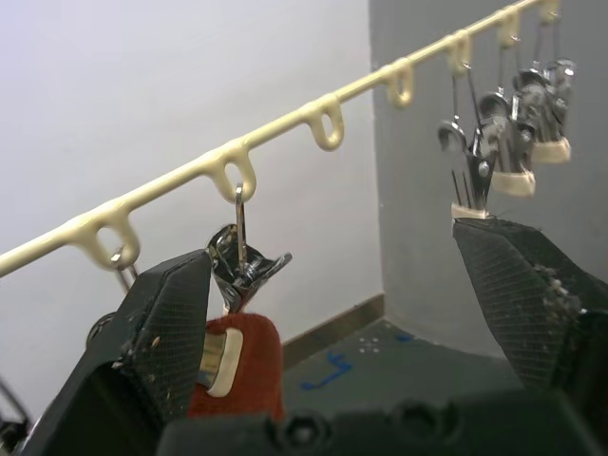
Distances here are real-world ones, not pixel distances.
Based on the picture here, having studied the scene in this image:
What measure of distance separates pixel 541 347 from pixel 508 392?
0.02m

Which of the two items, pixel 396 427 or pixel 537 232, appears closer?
pixel 396 427

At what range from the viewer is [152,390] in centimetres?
6.8

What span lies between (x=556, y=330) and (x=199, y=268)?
79 millimetres

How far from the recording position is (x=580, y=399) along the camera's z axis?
63 millimetres

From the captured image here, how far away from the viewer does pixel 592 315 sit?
0.06 meters

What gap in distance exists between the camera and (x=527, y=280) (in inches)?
2.87

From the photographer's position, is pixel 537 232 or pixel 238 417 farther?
pixel 537 232

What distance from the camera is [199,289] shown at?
0.10 meters

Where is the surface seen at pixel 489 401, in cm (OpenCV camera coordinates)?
(2.6, 2.5, 5.4)

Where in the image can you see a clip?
(241, 270)

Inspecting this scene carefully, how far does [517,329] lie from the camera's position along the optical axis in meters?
0.08

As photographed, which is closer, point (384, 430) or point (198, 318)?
point (384, 430)

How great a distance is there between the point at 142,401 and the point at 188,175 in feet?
0.29

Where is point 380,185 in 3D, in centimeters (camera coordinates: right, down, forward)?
(18.8, -11.2, 97.9)

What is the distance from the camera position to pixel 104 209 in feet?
0.41

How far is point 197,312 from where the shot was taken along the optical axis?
0.09 meters
